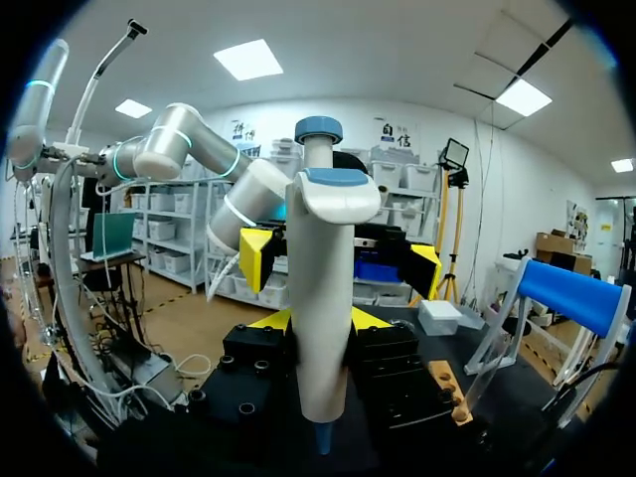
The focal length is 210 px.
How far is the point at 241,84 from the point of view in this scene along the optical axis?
203.3 cm

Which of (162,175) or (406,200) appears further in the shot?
(406,200)

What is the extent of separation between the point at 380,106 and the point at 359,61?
0.776 metres

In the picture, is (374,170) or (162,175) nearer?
(162,175)

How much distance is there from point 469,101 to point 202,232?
3.743m

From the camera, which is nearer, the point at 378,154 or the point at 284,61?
the point at 284,61

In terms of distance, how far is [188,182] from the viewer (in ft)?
6.957

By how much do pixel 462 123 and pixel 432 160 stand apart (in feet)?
2.612

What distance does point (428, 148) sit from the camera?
216.0 centimetres

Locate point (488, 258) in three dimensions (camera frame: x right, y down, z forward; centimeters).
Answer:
(217.4, 34.3, 210.3)

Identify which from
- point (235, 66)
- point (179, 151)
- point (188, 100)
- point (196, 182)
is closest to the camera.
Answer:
point (179, 151)

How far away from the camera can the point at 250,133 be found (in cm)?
250.6

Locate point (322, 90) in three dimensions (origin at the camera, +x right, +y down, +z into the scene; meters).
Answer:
(0.000, -1.778, 2.202)

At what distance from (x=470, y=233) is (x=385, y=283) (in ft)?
4.550

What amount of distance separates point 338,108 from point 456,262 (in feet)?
7.880

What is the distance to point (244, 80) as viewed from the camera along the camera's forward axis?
194.8 centimetres

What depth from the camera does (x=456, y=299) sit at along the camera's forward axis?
71.86 inches

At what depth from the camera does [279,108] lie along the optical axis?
2.426 meters

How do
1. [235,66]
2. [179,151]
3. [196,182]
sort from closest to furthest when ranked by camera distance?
[179,151] < [235,66] < [196,182]

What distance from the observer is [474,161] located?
6.746ft

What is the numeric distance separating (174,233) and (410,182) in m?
3.223

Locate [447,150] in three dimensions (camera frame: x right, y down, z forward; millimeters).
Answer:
(1037, -681, 1420)

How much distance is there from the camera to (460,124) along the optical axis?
204.9cm
